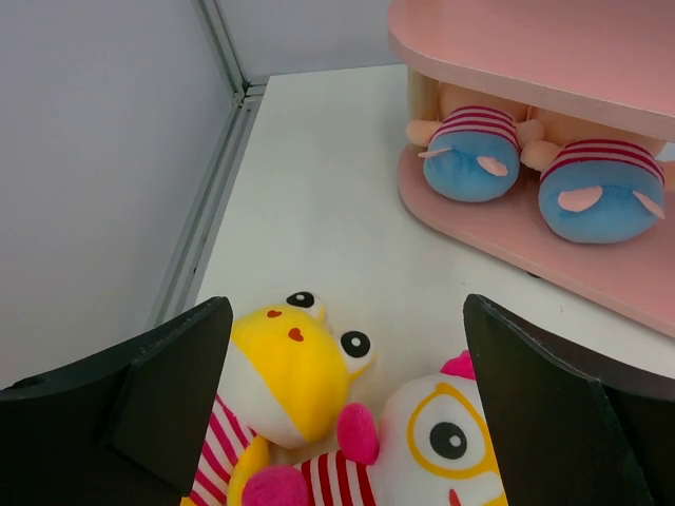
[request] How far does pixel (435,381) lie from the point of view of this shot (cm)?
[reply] 26.7 centimetres
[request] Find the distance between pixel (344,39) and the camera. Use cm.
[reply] 63.8 centimetres
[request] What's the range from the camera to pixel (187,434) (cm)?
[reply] 11.1 centimetres
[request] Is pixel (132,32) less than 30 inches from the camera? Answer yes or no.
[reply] Yes
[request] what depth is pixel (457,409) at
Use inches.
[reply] 9.6 inches
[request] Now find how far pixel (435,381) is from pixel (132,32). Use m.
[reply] 0.478 metres
